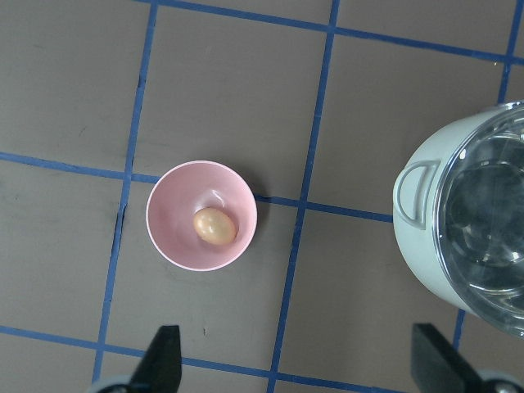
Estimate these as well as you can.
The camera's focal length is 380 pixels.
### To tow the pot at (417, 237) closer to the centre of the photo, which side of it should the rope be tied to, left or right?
left

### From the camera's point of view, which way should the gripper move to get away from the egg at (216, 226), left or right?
right

